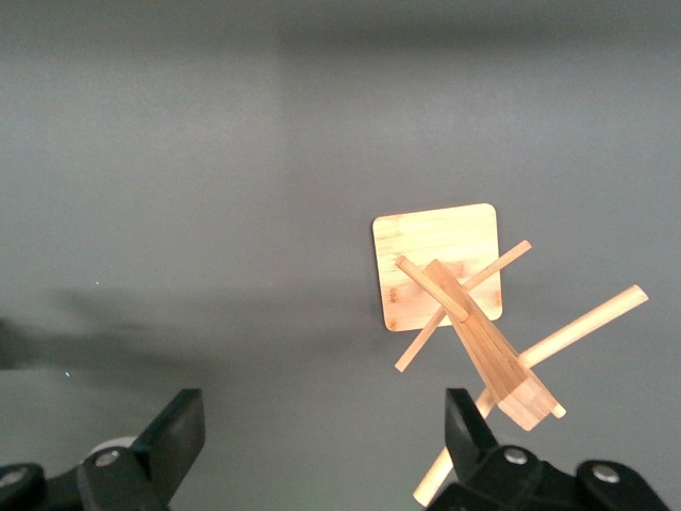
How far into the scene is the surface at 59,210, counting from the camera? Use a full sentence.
In camera coordinates, the surface at 59,210 has a depth of 57.7 cm.
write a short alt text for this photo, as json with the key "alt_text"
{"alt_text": "a wooden stand with a square base and round pegs lying on a plain grey surface, with black gripper fingers at the bottom edge"}
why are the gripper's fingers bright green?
they're not green, they're black
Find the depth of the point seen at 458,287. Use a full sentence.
The camera sees the point seen at 458,287 at a depth of 41.6 cm.
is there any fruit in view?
no, there isn't
